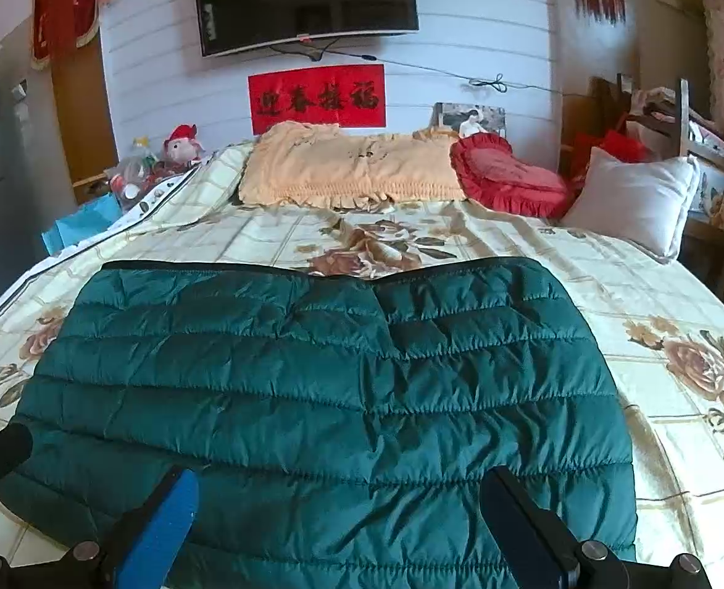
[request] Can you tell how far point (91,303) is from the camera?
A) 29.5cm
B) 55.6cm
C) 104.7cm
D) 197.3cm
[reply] A
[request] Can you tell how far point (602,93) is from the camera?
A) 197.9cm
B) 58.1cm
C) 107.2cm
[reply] C
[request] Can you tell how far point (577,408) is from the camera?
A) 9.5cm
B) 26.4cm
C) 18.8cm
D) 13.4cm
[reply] C
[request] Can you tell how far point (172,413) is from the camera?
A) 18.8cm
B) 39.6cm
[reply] A
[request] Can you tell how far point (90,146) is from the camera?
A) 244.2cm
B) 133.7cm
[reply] B
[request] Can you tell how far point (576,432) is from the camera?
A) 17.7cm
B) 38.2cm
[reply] A
